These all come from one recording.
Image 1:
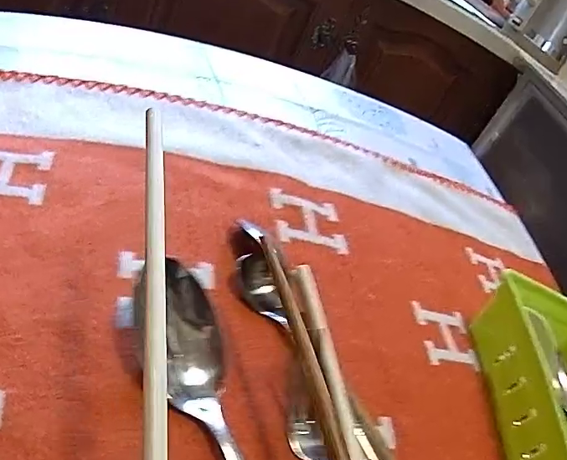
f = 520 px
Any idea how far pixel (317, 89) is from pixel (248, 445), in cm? 38.2
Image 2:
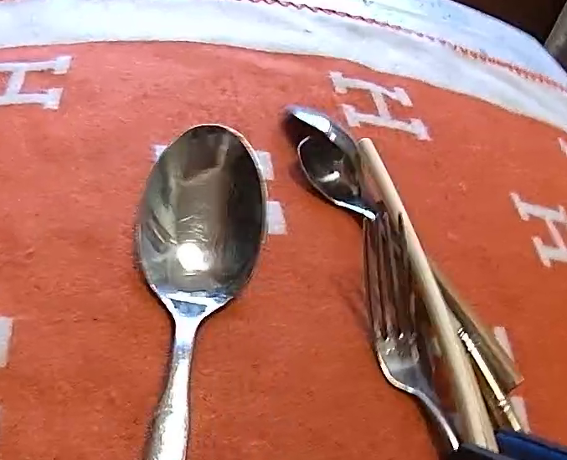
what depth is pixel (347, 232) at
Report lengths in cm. 19.1
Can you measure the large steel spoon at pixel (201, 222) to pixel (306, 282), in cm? 3.9
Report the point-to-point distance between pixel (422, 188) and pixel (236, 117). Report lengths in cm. 8.5
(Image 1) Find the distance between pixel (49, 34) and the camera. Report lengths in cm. 38.0
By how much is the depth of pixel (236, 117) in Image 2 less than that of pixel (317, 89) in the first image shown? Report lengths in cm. 27.6
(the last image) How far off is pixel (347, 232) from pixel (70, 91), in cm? 13.0
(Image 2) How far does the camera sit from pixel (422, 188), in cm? 22.4
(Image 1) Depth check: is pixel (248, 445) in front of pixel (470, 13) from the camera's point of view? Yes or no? Yes
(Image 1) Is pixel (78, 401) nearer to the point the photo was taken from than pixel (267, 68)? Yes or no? Yes
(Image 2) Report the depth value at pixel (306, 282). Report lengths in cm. 17.1
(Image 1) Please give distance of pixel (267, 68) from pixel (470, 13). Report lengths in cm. 64.1
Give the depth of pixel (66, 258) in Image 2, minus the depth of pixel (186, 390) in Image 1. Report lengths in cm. -3.3
